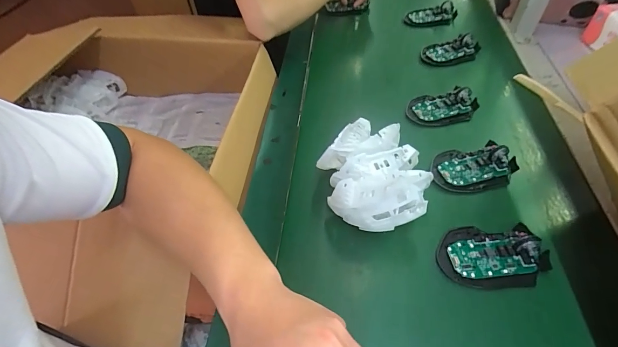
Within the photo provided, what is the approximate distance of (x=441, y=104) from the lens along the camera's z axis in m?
0.546

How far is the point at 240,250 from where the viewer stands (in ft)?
0.940

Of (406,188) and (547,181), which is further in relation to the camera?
(547,181)

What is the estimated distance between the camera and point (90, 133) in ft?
0.962

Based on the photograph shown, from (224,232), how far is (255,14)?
0.413 metres

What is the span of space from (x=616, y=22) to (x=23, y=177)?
87.8cm

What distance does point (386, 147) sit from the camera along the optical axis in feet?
1.384

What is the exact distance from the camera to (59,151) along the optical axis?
0.263m

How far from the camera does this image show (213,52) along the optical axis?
640 mm

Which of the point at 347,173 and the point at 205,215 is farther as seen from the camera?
the point at 347,173

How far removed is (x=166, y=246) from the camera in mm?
317

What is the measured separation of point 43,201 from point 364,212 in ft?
0.930

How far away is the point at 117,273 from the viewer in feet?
1.253

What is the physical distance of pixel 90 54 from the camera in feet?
2.221

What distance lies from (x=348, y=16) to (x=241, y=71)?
0.991ft

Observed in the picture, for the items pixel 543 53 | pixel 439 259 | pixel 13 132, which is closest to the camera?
pixel 13 132

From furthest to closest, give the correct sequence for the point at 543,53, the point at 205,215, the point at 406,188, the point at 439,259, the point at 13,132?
1. the point at 543,53
2. the point at 439,259
3. the point at 406,188
4. the point at 205,215
5. the point at 13,132

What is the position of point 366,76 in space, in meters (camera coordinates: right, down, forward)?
(0.154, -0.258, 0.886)

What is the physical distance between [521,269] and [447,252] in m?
0.076

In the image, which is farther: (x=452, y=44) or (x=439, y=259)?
(x=452, y=44)

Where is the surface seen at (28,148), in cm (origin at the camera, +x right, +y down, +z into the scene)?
(-20.5, -1.8, 24.4)

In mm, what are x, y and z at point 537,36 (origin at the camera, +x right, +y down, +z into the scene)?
(456, -273, 666)

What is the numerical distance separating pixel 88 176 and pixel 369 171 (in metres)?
0.283
